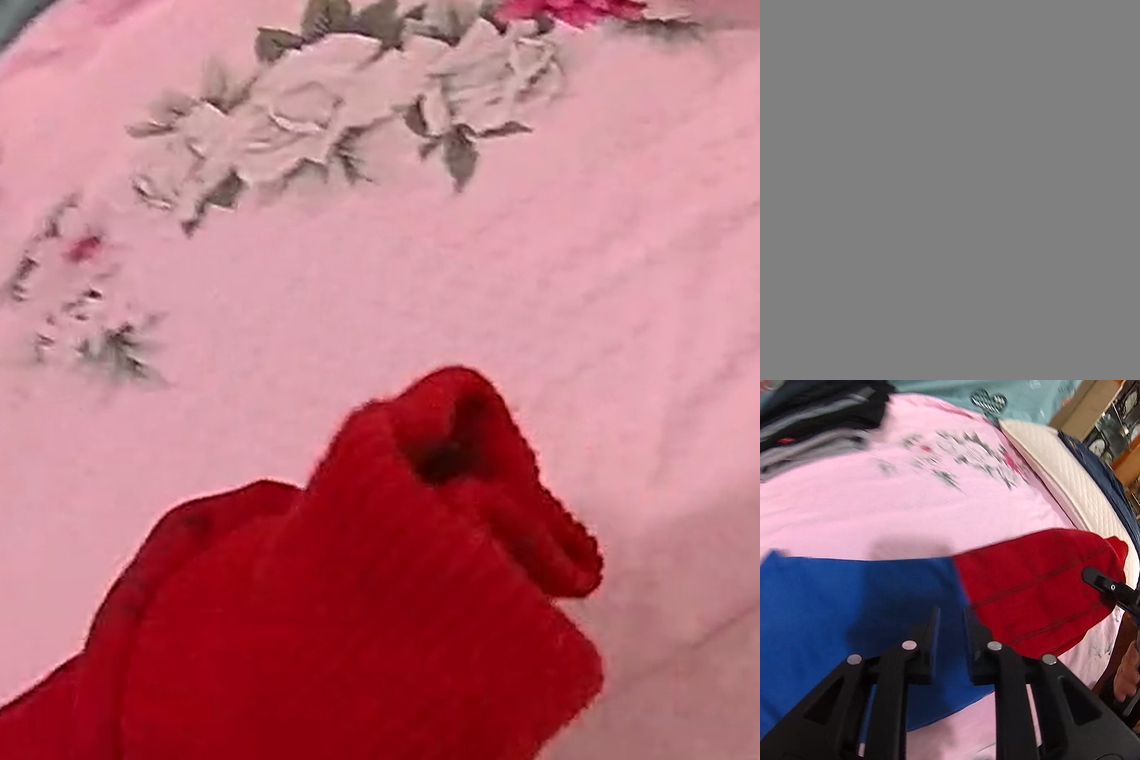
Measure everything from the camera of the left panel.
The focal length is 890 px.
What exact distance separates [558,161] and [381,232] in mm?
67

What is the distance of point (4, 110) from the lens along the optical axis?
52.2 centimetres

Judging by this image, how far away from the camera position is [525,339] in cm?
24.9

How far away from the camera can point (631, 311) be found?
23.8 cm

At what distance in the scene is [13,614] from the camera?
276 millimetres

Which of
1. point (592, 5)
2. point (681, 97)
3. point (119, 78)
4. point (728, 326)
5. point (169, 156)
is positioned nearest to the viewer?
point (728, 326)

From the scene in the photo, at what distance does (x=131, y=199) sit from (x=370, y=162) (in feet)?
0.434

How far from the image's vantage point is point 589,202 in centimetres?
27.6

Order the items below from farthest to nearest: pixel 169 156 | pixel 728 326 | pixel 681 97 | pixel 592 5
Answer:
pixel 169 156 → pixel 592 5 → pixel 681 97 → pixel 728 326

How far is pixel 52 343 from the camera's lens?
1.213 feet

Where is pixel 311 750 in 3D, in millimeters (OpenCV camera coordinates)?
(-6, 32, 71)

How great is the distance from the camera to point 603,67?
0.321 meters

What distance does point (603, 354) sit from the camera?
0.233 m

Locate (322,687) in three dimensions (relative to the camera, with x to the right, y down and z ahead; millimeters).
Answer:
(-5, 26, 73)

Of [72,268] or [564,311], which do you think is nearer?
[564,311]

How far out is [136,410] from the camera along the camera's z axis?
0.314 meters

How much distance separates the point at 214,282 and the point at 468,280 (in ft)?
0.361

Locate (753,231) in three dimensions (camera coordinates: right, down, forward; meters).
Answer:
(0.107, -0.047, 0.239)

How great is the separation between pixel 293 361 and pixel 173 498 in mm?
59

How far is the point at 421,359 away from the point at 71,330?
18.1cm

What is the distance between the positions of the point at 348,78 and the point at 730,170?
0.613ft

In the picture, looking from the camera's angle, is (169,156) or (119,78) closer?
(169,156)

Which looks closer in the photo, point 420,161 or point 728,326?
point 728,326
